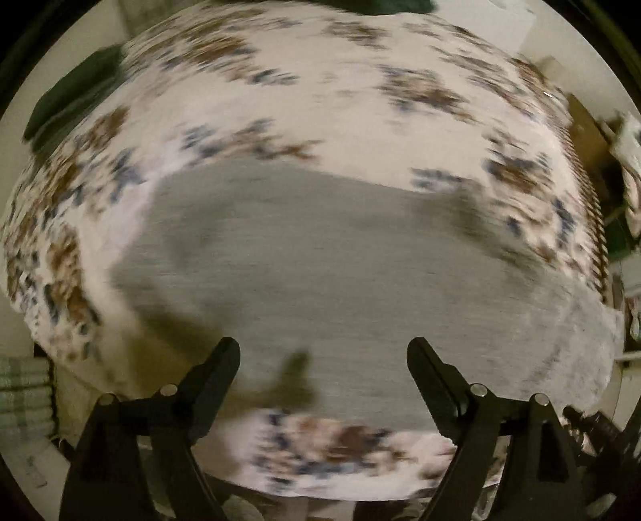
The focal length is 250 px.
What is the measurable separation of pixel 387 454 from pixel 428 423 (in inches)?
2.64

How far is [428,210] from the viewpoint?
28.8cm

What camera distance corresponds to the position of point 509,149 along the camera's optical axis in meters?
0.372

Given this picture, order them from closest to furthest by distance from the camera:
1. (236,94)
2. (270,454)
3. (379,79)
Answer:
(270,454), (236,94), (379,79)

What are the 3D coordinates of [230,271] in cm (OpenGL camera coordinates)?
(-9.7, 0.0, -24.2)

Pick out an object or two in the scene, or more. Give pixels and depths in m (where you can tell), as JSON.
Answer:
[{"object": "dark green garment", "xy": [71, 97]}, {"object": "grey fleece pants", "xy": [341, 281], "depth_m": 0.256}, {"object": "floral bedspread", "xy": [321, 100], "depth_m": 0.315}]

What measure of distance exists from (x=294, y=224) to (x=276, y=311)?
0.095m

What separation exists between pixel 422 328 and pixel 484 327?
0.102m

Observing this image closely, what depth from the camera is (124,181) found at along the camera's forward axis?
0.790ft

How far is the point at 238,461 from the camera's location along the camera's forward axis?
0.211 metres

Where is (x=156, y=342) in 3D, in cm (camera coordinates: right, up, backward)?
(-18.1, -7.7, -21.4)

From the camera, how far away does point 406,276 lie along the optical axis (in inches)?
10.45

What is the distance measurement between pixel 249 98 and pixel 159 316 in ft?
1.104

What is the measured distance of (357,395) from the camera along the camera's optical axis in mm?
238

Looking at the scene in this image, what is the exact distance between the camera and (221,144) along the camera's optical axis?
0.274m

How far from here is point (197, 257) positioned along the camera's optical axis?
0.240 meters

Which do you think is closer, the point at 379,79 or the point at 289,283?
the point at 289,283

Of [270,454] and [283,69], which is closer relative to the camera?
[270,454]
